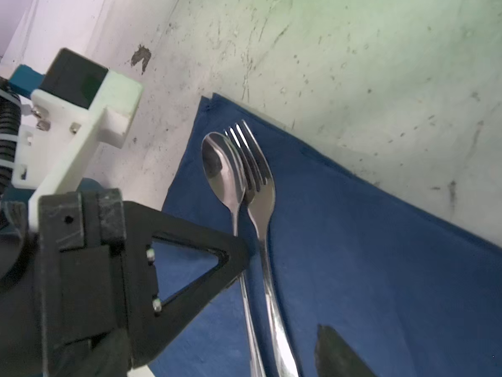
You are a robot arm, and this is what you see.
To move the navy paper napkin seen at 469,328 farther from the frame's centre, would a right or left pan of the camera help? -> Left
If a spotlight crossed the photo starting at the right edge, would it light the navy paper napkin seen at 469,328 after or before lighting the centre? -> Before
